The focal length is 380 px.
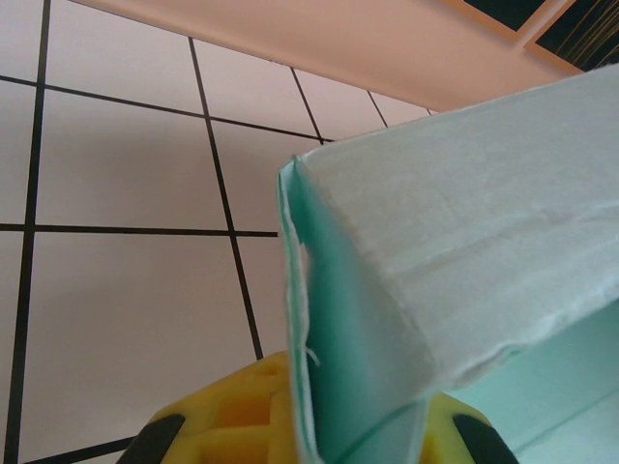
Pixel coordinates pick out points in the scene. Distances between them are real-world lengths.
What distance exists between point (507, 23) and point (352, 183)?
1.616 ft

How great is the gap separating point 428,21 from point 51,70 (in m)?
0.367

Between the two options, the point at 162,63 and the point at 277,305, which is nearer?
the point at 277,305

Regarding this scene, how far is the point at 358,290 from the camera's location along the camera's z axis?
68 millimetres

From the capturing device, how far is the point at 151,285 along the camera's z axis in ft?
0.618

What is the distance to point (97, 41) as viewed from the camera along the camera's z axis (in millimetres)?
266

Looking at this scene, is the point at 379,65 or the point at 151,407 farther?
the point at 379,65

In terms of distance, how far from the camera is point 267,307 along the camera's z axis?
0.213 m

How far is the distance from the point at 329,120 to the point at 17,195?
0.251 meters

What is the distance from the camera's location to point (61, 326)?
0.525ft

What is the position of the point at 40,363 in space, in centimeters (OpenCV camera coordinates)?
(-10.6, 5.1, 15.0)

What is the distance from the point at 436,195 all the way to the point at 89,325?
0.512ft

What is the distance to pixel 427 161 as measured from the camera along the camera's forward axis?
8.9cm

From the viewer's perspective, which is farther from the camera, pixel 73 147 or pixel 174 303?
pixel 73 147

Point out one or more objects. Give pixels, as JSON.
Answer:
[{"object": "paper box", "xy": [368, 319]}]

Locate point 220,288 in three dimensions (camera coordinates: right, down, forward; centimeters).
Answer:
(-4.7, 2.9, 20.5)

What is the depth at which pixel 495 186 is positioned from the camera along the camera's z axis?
85 millimetres

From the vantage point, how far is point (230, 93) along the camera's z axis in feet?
1.006
